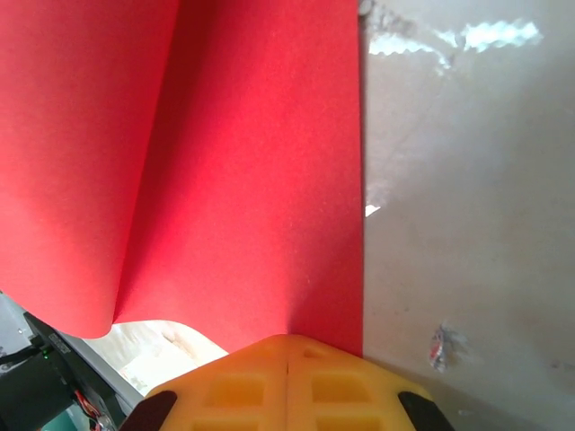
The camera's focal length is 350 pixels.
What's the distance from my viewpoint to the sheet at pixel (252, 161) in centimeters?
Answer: 7.2cm
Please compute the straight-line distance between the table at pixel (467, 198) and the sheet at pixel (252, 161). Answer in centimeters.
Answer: 4.0cm
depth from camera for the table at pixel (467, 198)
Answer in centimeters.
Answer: 4.9cm
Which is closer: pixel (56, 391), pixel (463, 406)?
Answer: pixel (463, 406)
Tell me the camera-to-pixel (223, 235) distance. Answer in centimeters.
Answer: 8.9cm
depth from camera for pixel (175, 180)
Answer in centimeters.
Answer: 9.2cm
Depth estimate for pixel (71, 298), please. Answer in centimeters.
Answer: 10.9cm
